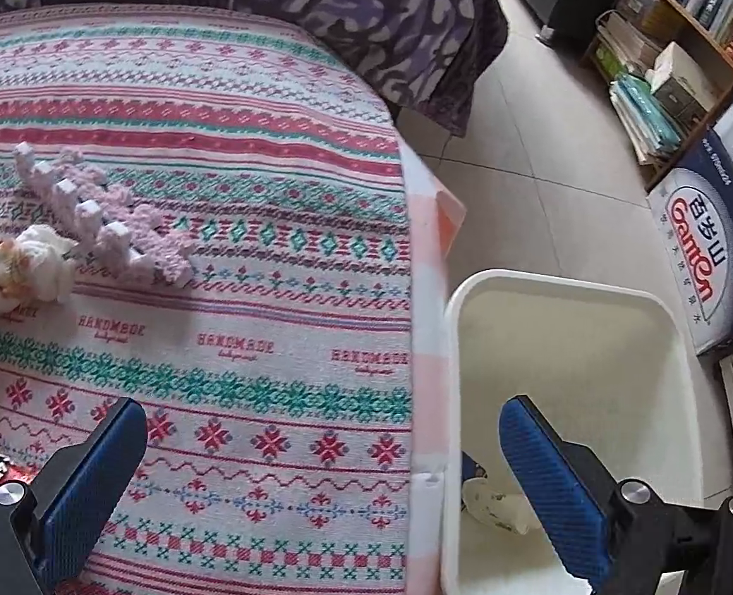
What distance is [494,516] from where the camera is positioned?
0.421 m

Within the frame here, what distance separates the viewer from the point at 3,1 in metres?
0.308

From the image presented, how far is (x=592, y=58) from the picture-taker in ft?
3.157

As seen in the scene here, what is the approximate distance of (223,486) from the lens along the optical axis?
0.610ft

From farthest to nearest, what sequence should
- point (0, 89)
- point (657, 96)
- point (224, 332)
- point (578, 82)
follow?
point (578, 82)
point (657, 96)
point (0, 89)
point (224, 332)

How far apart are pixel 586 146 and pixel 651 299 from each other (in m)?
0.661

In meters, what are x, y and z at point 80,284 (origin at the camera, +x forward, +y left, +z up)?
(0.210, 0.163, 0.006)

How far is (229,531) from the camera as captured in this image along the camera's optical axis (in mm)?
176

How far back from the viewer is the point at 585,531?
0.223 feet

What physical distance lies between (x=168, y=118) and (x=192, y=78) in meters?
0.051

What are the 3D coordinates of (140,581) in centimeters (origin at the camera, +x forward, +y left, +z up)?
(15.3, 10.3, -13.8)

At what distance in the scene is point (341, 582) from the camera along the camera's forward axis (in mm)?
176

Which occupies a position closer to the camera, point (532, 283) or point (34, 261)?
point (34, 261)

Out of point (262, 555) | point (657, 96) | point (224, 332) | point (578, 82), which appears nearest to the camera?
point (262, 555)

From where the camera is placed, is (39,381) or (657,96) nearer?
(39,381)

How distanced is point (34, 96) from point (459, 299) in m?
0.364

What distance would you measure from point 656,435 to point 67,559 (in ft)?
1.269

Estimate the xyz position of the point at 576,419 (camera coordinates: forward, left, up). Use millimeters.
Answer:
(399, -217, -126)

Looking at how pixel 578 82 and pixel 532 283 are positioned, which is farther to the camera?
pixel 578 82

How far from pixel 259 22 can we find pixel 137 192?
0.797ft

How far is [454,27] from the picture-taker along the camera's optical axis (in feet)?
1.392

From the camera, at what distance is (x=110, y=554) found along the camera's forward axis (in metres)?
0.156

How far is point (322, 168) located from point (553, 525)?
24.6cm
